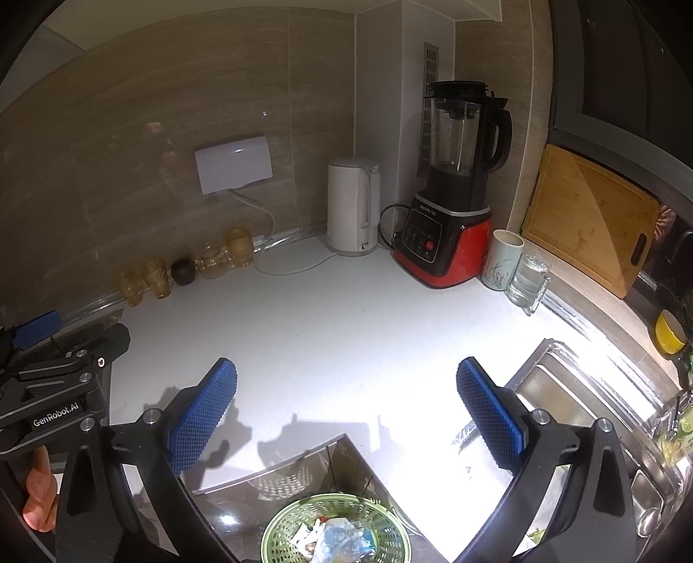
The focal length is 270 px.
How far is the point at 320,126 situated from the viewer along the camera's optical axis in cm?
66.9

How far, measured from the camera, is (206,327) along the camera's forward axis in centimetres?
52.6

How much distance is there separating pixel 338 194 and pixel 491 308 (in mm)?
471

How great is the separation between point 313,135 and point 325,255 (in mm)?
352

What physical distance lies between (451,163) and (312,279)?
1.420 feet

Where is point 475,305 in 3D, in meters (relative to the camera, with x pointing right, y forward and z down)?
(0.305, 0.574, 0.049)

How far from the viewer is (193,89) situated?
1.434 ft

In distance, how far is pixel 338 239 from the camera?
72.9cm

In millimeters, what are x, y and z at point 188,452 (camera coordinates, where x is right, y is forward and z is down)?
(-52, 65, 56)

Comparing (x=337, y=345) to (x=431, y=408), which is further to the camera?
(x=337, y=345)

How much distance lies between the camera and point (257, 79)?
1.653ft

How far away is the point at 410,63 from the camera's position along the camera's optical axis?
0.48m

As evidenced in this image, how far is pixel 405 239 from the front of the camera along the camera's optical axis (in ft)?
2.19

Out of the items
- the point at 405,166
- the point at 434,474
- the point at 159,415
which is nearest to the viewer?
the point at 159,415

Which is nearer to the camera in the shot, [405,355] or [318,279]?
[405,355]

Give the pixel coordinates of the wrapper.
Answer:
(347,537)

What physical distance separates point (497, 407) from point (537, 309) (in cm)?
65.2

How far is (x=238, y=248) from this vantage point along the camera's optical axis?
26.66 inches
